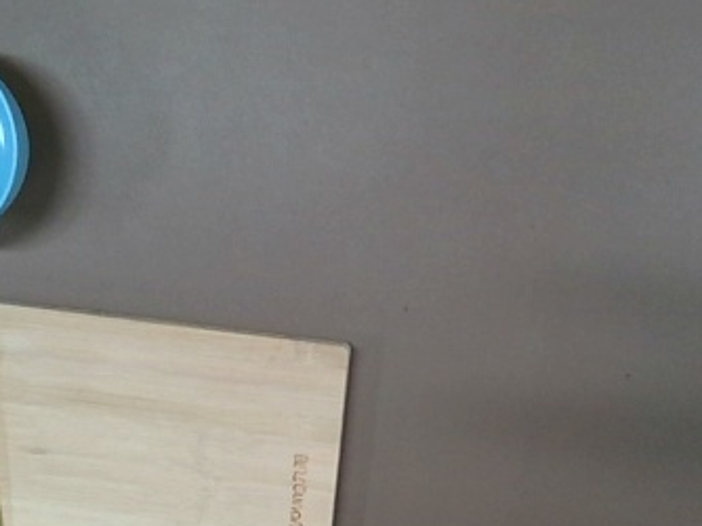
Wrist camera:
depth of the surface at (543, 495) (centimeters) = 59
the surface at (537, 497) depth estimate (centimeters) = 59
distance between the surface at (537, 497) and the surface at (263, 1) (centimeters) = 40
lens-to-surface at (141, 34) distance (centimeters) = 58
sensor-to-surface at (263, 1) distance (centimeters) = 57
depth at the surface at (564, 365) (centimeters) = 58
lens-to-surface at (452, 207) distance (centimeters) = 57
